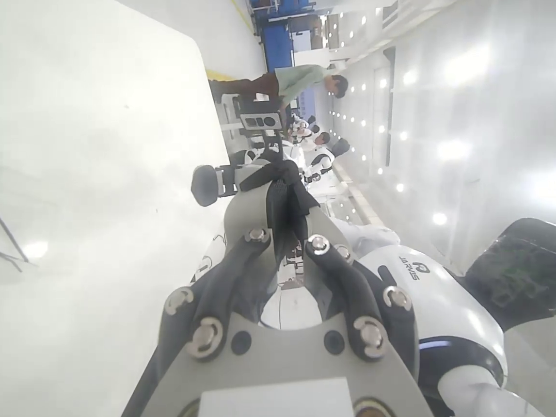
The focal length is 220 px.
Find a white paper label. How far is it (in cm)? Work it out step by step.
Pixel: (310, 413)
Endpoints: (198, 411), (353, 411)
Size in the image = 353 − 198 = 155 px
Actual size ≈ 3.3 cm
Distance = focal length × actual size / size in the image = 220 × 3.3 / 155 = 4.7 cm
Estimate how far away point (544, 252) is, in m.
0.456
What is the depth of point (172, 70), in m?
0.573
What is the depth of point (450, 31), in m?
4.260
